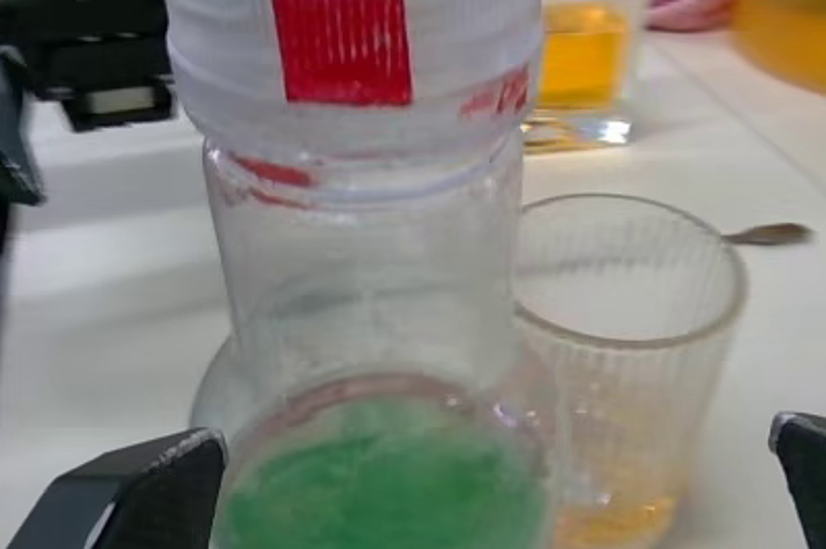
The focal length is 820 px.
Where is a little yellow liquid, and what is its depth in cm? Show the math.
Position in the image: (585, 52)
Edge pixels: (581, 109), (588, 4)
Size in the image = √((588 − 581)² + (109 − 4)²) = 105 px
Actual size ≈ 5.1 cm
Distance from the camera = focal length × actual size / size in the image = 820 × 5.1 / 105 = 39.8 cm
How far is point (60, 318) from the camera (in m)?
0.33
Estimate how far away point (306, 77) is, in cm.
7.2
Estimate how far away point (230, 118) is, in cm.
7.8
